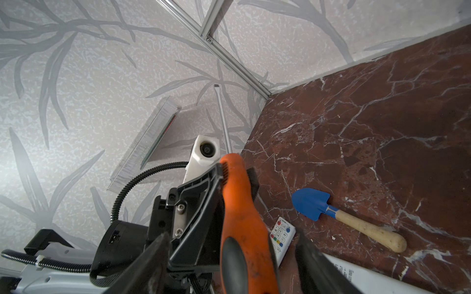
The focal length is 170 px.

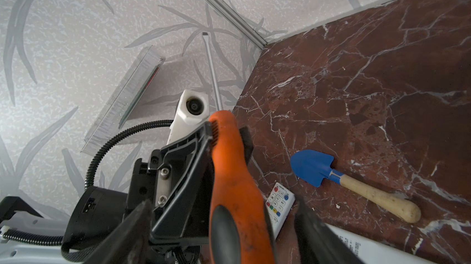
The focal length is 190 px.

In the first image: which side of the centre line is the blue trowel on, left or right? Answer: Right
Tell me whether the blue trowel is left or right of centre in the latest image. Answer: Right
